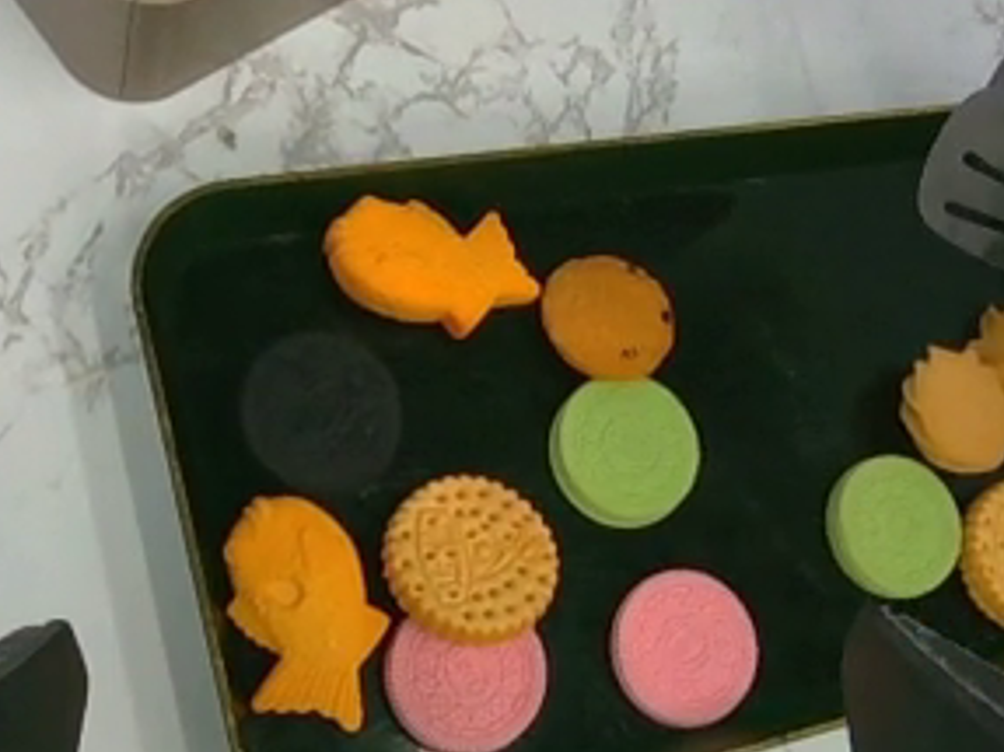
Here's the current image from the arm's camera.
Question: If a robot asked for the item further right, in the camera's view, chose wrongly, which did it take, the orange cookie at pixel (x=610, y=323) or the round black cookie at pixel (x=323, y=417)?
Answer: the round black cookie

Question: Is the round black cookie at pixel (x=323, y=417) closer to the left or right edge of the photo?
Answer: left

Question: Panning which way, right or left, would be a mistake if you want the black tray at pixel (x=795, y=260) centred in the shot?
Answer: left

